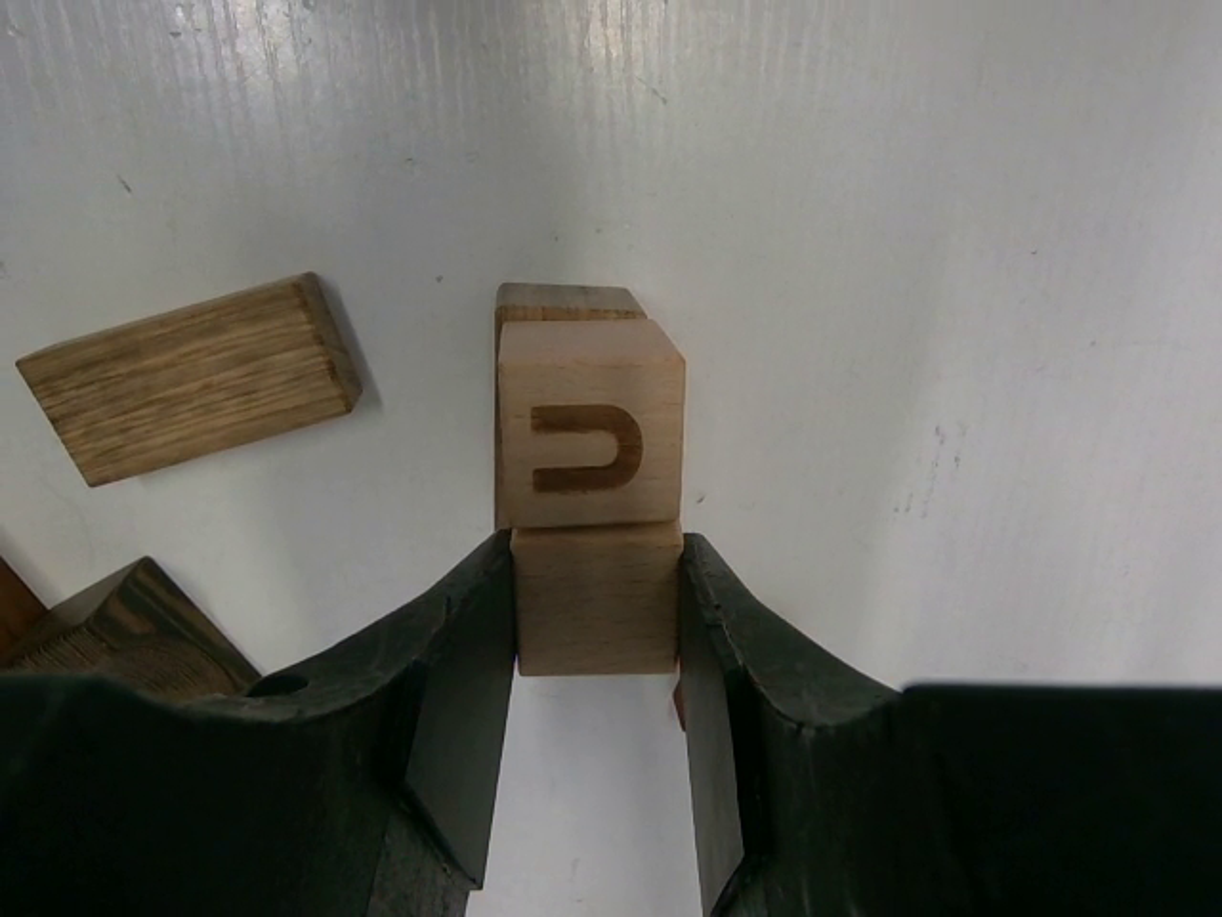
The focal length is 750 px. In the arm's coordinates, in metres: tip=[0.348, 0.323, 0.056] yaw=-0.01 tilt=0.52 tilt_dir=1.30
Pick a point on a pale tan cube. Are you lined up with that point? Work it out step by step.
Pale tan cube: pixel (596, 608)
Going straight down, the gripper lands at: (599, 547)
Offset right in the picture ≈ -0.003 m
Offset up in the picture ≈ -0.001 m
Picture right, in the arm's axes = (cos(yaw), sin(yaw)) = (cos(-0.01), sin(-0.01)) = (1.000, -0.010)
Picture up, in the arm's axes = (-sin(yaw), cos(yaw)) = (0.010, 1.000)
Move = offset right × picture right + offset up × picture up = -0.003 × (1.000, -0.010) + (-0.001) × (0.010, 1.000) = (-0.003, -0.001) m
Goal = tip + move = (0.348, 0.323) + (-0.003, -0.001) = (0.345, 0.322) m
Distance to move = √((-0.003)² + (-0.001)²) = 0.003 m
Lined up (within 0.02 m)? 0.003 < 0.02, so yes
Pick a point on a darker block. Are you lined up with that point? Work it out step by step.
Darker block: pixel (568, 304)
Going straight down, the gripper lands at: (599, 547)
Offset right in the picture ≈ -0.003 m
Offset up in the picture ≈ 0.044 m
Picture right, in the arm's axes = (cos(yaw), sin(yaw)) = (cos(-0.01), sin(-0.01)) = (1.000, -0.010)
Picture up, in the arm's axes = (-sin(yaw), cos(yaw)) = (0.010, 1.000)
Move = offset right × picture right + offset up × picture up = -0.003 × (1.000, -0.010) + 0.044 × (0.010, 1.000) = (-0.003, 0.044) m
Goal = tip + move = (0.348, 0.323) + (-0.003, 0.044) = (0.345, 0.367) m
Distance to move = √((-0.003)² + 0.044²) = 0.044 m
Lined up (within 0.02 m)? 0.044 ≥ 0.02, so no
